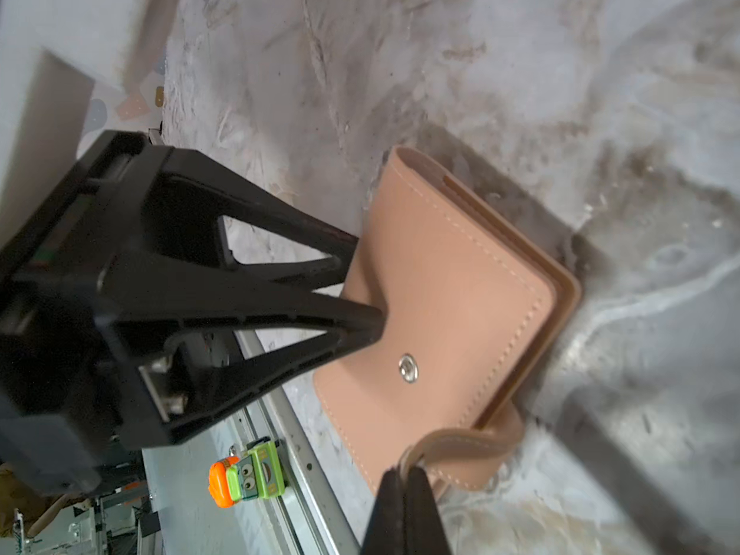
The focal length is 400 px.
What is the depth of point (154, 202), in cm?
12.8
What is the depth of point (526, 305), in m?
0.097
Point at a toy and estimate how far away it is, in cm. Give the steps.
Pixel: (245, 477)
Edges: (208, 480), (280, 465)
Apparent size = sqrt((280 - 208)^2 + (480 - 465)^2) = 74 px
Actual size ≈ 4.5 cm
Distance = focal length * actual size / apparent size = 400 * 4.5 / 74 = 24.3 cm
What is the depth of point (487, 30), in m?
0.121
